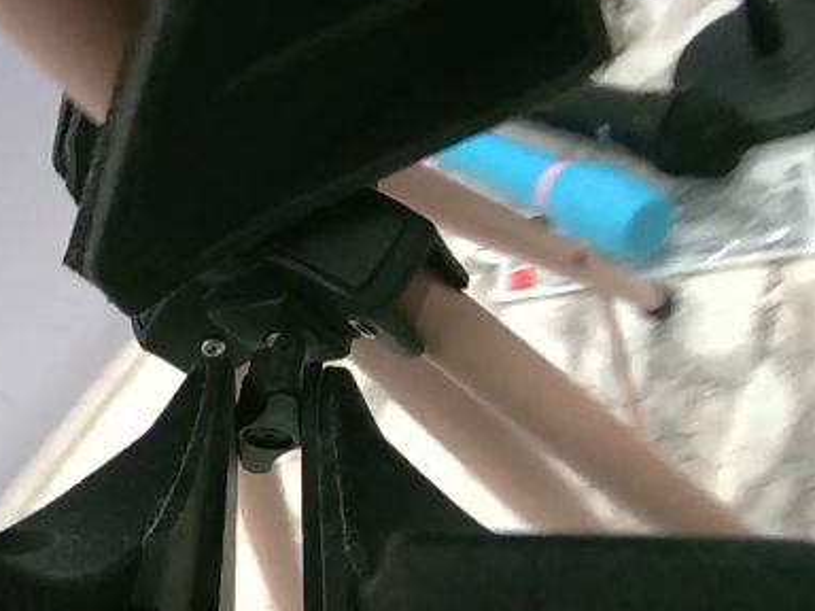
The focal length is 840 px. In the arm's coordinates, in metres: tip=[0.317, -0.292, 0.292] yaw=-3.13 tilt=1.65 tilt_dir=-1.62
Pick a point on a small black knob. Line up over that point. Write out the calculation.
Small black knob: pixel (266, 419)
Spot straight below the gripper: (277, 387)
Offset right in the picture ~ 0.005 m
Offset up in the picture ~ -0.015 m
Picture right, in the arm's axes = (cos(yaw), sin(yaw)) = (cos(-3.13), sin(-3.13)) = (-1.000, -0.012)
Picture up, in the arm's axes = (-sin(yaw), cos(yaw)) = (0.012, -1.000)
Move = offset right * picture right + offset up * picture up = 0.005 * (-1.000, -0.012) + (-0.015) * (0.012, -1.000) = (-0.005, 0.015) m
New position = tip + move = (0.317, -0.292) + (-0.005, 0.015) = (0.312, -0.277) m
Length of the move = sqrt((-0.005)**2 + 0.015**2) = 0.016 m
Lined up already (within 0.02 m)? 0.016 < 0.02, so yes
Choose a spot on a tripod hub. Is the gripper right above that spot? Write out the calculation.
Tripod hub: pixel (308, 283)
Spot straight below the gripper: (277, 387)
Offset right in the picture ~ 0.019 m
Offset up in the picture ~ -0.001 m
Picture right, in the arm's axes = (cos(yaw), sin(yaw)) = (cos(-3.13), sin(-3.13)) = (-1.000, -0.012)
Picture up, in the arm's axes = (-sin(yaw), cos(yaw)) = (0.012, -1.000)
Move = offset right * picture right + offset up * picture up = 0.019 * (-1.000, -0.012) + (-0.001) * (0.012, -1.000) = (-0.019, 0.001) m
New position = tip + move = (0.317, -0.292) + (-0.019, 0.001) = (0.298, -0.291) m
Length of the move = sqrt((-0.019)**2 + 0.001**2) = 0.019 m
Lined up (within 0.02 m)? 0.019 < 0.02, so yes
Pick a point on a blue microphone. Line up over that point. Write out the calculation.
Blue microphone: pixel (563, 187)
Spot straight below the gripper: (277, 387)
Offset right in the picture ~ 0.034 m
Offset up in the picture ~ 0.268 m
Picture right, in the arm's axes = (cos(yaw), sin(yaw)) = (cos(-3.13), sin(-3.13)) = (-1.000, -0.012)
Picture up, in the arm's axes = (-sin(yaw), cos(yaw)) = (0.012, -1.000)
Move = offset right * picture right + offset up * picture up = 0.034 * (-1.000, -0.012) + 0.268 * (0.012, -1.000) = (-0.031, -0.268) m
New position = tip + move = (0.317, -0.292) + (-0.031, -0.268) = (0.286, -0.560) m
Length of the move = sqrt((-0.031)**2 + (-0.268)**2) = 0.270 m
Lined up already (within 0.02 m)? 0.270 >= 0.02, so no
